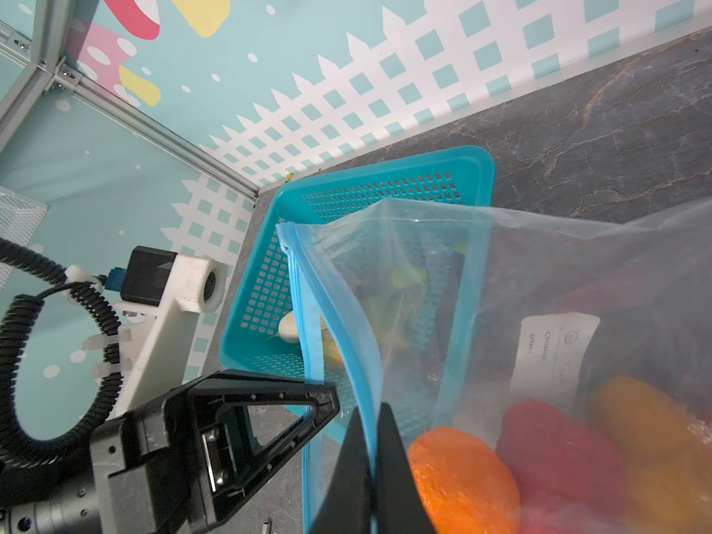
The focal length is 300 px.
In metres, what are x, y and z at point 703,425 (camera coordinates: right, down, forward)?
(0.213, 0.091, 0.173)

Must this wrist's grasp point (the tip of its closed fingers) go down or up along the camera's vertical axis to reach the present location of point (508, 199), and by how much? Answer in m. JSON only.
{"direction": "up", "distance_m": 0.121}

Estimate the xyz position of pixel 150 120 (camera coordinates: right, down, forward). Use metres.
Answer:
(-0.443, -0.298, 0.664)

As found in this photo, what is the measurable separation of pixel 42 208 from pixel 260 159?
1.249 ft

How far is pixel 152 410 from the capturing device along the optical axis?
153 millimetres

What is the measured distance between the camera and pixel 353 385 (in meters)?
0.079

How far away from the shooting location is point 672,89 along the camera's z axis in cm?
26.2

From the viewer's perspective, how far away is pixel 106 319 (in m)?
0.184

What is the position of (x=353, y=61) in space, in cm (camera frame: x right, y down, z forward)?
(-0.2, -28.5, 43.1)

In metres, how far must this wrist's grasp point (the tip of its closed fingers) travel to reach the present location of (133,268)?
0.166

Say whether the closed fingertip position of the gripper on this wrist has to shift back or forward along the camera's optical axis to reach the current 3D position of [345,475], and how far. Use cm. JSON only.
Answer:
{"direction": "back", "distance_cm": 2.8}

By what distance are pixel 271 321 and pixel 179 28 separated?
1.433ft

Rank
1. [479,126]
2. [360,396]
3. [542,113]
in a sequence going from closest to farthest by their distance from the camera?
[360,396]
[542,113]
[479,126]

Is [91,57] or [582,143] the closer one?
[582,143]

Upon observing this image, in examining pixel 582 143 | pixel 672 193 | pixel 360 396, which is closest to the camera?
pixel 360 396

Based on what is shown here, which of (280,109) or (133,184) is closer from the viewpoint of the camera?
(280,109)

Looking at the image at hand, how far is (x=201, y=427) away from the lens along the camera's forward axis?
0.551 feet

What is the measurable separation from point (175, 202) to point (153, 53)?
0.973ft

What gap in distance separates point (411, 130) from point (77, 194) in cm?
63.8

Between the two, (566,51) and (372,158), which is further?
(372,158)

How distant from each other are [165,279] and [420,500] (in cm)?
17.6

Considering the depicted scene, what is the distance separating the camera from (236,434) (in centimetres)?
18.4

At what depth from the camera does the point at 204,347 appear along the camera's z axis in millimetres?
735

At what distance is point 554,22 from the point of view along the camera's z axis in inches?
12.76

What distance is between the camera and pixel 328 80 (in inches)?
18.55

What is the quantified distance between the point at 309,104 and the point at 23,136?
0.500 m

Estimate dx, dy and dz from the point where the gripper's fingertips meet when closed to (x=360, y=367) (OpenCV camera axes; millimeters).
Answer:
(-3, -23, -17)
